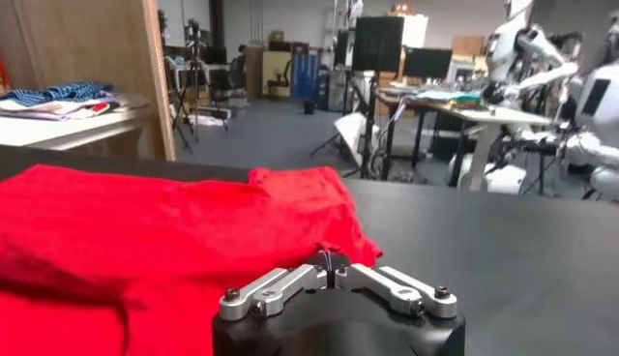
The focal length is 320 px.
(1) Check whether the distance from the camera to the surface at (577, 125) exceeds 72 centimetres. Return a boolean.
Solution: True
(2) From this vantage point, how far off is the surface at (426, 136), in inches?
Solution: Approximately 153.5 inches.
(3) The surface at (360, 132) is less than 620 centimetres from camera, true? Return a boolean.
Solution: True
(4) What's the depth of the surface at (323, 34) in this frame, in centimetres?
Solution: I'd say 699.5 centimetres.
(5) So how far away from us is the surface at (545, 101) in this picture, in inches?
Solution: That's 98.0 inches.
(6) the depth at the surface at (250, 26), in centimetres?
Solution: That's 693.9 centimetres.
